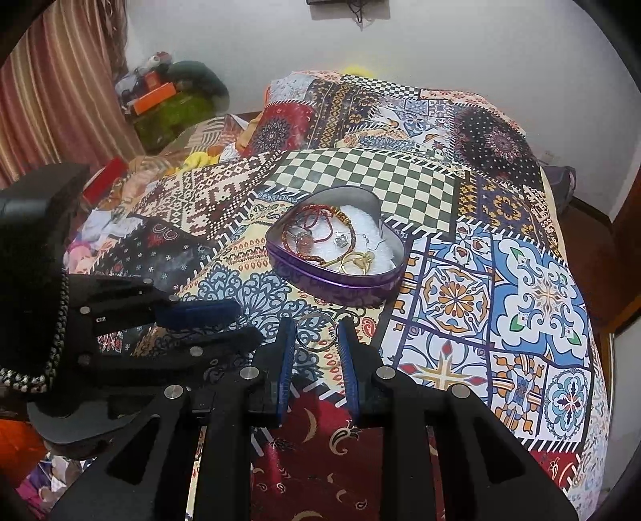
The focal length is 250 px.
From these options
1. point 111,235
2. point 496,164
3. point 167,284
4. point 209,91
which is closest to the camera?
point 167,284

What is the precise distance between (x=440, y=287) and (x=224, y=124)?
1069 mm

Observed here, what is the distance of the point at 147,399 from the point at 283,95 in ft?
2.263

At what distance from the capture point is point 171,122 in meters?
1.175

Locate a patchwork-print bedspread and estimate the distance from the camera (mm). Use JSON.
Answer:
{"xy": [440, 192], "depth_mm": 240}

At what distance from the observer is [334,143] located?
0.505 meters

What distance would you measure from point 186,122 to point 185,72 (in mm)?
361

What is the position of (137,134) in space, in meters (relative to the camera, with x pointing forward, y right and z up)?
(1.280, -1.276, 0.953)

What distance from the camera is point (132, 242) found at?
0.239 m

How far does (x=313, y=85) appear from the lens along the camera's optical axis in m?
0.529

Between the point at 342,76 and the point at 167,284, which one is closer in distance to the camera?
the point at 167,284

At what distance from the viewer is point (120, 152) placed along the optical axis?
1.248m

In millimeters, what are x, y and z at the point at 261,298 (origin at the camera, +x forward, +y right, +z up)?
(180, -38, -25)

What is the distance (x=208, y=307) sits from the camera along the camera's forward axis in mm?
151

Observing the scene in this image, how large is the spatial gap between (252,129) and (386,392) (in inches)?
27.84

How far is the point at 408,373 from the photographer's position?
0.138m

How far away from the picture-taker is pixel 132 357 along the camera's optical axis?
90 mm

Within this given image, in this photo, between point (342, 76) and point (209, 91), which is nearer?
point (342, 76)
